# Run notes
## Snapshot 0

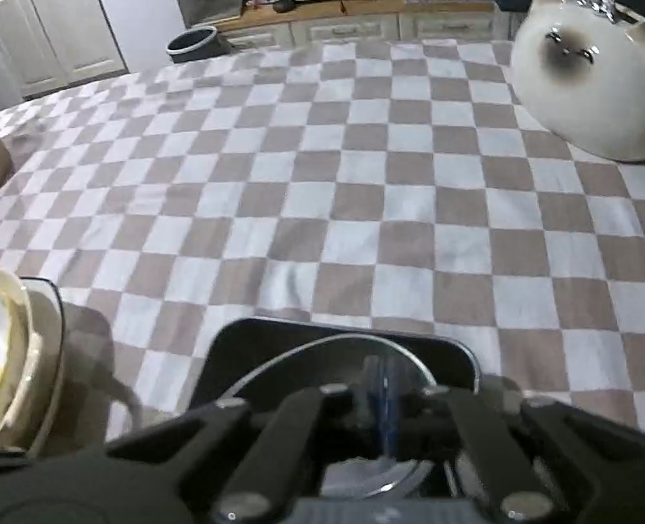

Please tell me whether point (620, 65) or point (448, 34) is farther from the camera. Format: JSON {"estimate": "point (448, 34)"}
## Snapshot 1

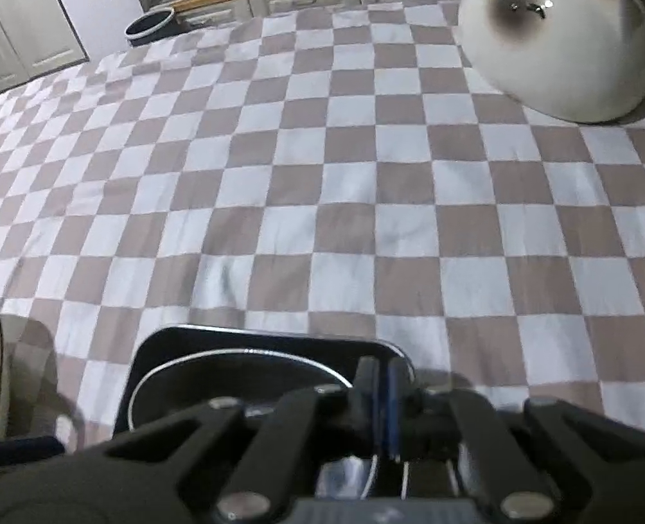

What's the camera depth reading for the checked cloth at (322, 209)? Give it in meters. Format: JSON {"estimate_m": 0.320}
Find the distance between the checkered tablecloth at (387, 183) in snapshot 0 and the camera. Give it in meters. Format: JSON {"estimate_m": 0.371}
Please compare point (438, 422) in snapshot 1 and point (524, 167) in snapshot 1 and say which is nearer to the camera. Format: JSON {"estimate": "point (438, 422) in snapshot 1"}
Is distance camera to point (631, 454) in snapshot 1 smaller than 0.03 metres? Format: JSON {"estimate": false}
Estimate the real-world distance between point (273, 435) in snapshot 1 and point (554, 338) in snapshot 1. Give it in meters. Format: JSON {"estimate_m": 0.205}
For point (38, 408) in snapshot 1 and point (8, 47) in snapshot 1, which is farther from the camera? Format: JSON {"estimate": "point (8, 47) in snapshot 1"}
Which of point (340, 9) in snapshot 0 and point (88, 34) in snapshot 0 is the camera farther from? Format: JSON {"estimate": "point (88, 34) in snapshot 0"}
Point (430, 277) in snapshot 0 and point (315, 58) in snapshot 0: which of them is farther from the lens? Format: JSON {"estimate": "point (315, 58) in snapshot 0"}
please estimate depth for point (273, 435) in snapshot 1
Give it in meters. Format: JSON {"estimate_m": 0.079}
